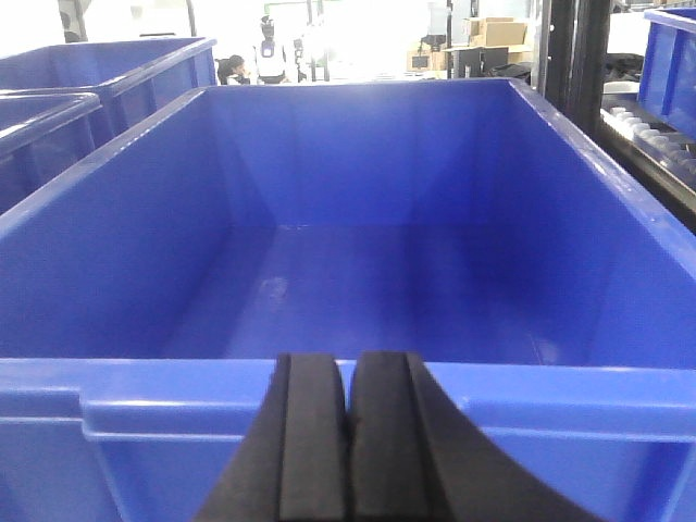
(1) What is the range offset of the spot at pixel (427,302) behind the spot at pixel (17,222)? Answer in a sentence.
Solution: The spot at pixel (427,302) is 200 millimeters farther back.
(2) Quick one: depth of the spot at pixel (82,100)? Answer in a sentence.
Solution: It's about 587 millimeters away.
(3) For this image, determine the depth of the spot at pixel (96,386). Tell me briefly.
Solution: Looks like 172 millimeters.
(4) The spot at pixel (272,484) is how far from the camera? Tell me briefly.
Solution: Estimated at 75 millimeters.
